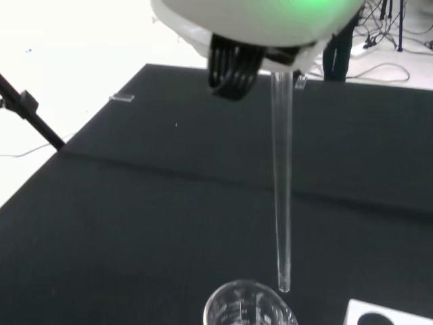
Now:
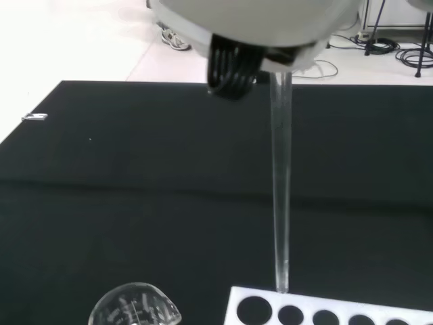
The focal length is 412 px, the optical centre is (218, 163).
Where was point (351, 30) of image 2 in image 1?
[426, 35]
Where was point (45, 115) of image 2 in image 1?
[132, 97]
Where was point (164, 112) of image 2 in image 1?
[250, 104]
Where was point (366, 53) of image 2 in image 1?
out of view
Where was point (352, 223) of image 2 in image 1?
out of view
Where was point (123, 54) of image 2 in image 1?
[188, 42]
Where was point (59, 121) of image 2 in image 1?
[146, 104]
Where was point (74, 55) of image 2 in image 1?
[141, 39]
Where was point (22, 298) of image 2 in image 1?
[115, 278]
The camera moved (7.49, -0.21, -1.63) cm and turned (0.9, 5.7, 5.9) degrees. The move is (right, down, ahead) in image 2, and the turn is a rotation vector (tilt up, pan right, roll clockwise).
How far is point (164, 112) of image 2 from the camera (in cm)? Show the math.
Match in image 1: (250, 104)
Lens distortion: small
Without the rotation = (250, 104) rotated by (-0.9, -5.7, -5.9) degrees = (203, 110)
Parallax in x = 203 - 164 = 39 px
Pixels from centre = 203 - 218 = -15 px
Depth = (focal length * move right - pixels from centre * move ahead) / parallax = (412 * 7.49 - (-15) * (-1.63)) / 39 = (3085.88 - 24.45) / 39 = 3061.43 / 39 = 78.5 cm
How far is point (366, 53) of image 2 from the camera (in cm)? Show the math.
Match in image 1: out of view, so can't triangulate
Estimated depth ≈ 267.6 cm
